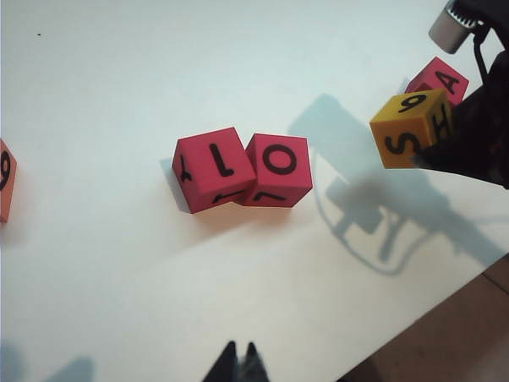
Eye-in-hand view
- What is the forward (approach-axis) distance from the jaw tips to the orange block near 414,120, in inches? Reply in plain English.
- 9 inches along the approach axis.
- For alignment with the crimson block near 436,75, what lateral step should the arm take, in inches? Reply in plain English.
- Maybe 7 inches to the right.
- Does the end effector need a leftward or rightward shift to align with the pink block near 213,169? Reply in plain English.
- Hmm, left.
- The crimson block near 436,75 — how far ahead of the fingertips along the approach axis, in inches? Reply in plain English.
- Approx. 16 inches.
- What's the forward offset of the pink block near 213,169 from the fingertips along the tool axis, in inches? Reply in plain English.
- The pink block near 213,169: 8 inches.
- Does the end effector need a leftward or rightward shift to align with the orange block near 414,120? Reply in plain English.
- Looks like right.
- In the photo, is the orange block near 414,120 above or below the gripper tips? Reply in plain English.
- The orange block near 414,120 appears above the gripper tips in the photo.
